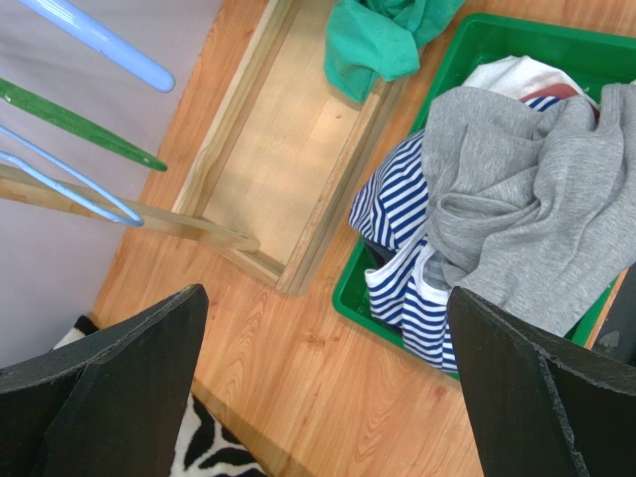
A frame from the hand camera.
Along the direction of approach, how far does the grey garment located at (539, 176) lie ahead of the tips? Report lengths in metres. Something like 0.164 metres.
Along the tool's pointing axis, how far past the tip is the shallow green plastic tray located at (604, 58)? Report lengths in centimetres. 34.3 centimetres from the fingertips.
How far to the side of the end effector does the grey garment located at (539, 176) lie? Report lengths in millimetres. Maybe 157 millimetres to the right.
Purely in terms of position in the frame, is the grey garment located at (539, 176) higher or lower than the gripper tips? In the frame, the grey garment located at (539, 176) appears higher than the gripper tips.
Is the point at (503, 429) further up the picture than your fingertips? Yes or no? No.
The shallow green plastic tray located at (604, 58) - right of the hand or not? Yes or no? Yes.
